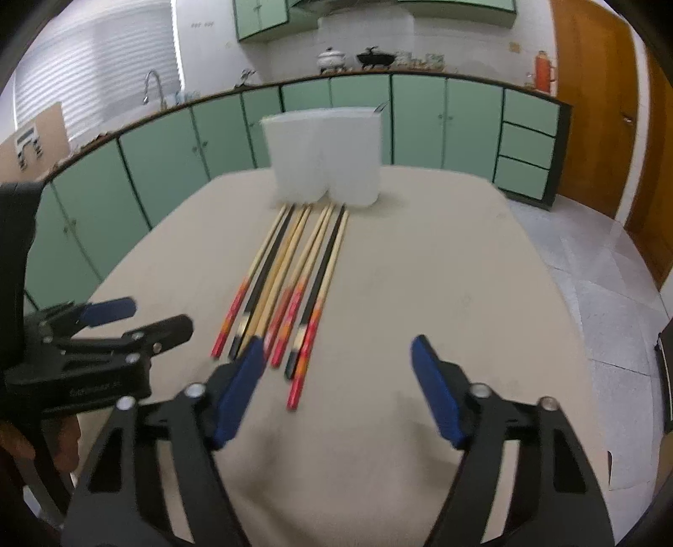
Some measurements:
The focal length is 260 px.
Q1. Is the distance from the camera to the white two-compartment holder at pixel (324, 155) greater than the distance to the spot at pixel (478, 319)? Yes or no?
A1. yes

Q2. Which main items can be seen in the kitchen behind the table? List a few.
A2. Cabinets, faucet, window blinds, pots, orange bottle, wooden door

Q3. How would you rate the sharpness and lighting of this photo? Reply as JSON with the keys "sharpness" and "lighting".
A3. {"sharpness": "slightly soft", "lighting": "indoor, adequately lit"}

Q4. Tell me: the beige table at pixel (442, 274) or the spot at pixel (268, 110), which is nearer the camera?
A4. the beige table at pixel (442, 274)

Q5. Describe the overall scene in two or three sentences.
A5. A kitchen with a curved run of cabinets and wooden doors surrounds a pale table. Several chopsticks lie side by side on the table in front of a white container. Black gripper parts with blue tips reach in from the bottom and left edges.

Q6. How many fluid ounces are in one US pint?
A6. 16 fluid ounces

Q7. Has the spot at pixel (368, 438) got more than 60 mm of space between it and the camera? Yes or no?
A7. yes

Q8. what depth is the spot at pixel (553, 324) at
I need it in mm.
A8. 160 mm

